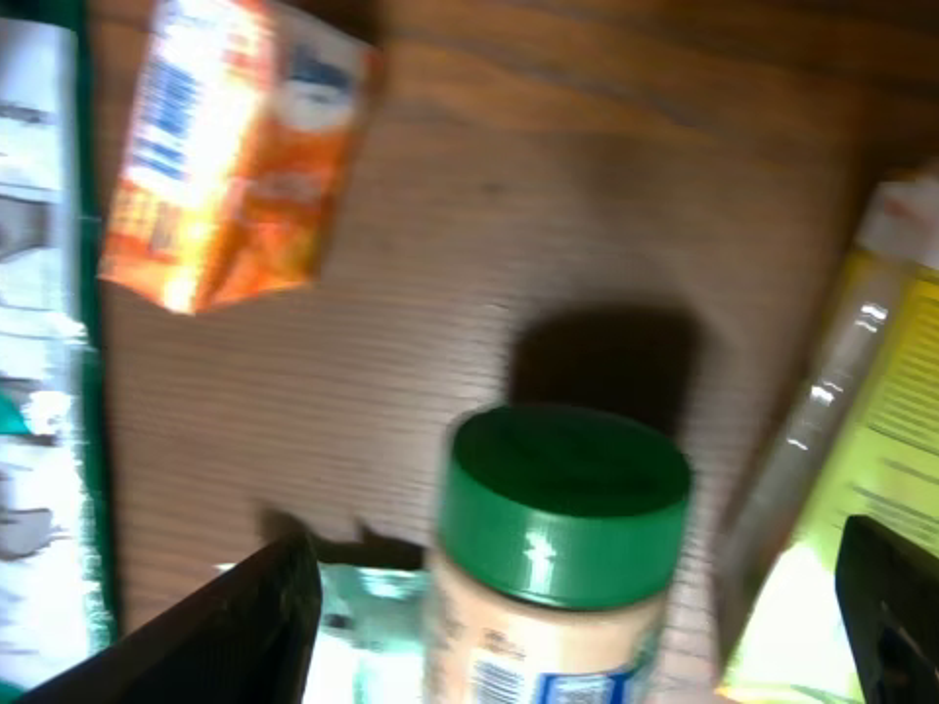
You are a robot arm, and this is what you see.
How far must you still advance to be level with the green packet at (x=30, y=585)?

Approximately 0.100 m

Which direction, left or right, aligns the end effector with the green packet at (x=30, y=585)?

Left

